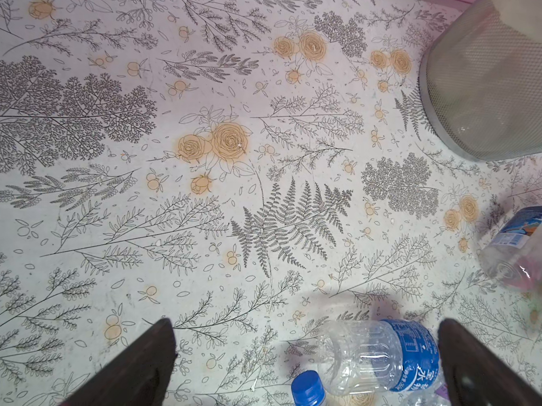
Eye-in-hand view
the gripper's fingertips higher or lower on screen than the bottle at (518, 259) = lower
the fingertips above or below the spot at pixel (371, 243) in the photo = below
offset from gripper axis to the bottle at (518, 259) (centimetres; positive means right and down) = 28.5, 17.7
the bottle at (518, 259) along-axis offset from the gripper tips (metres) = 0.221
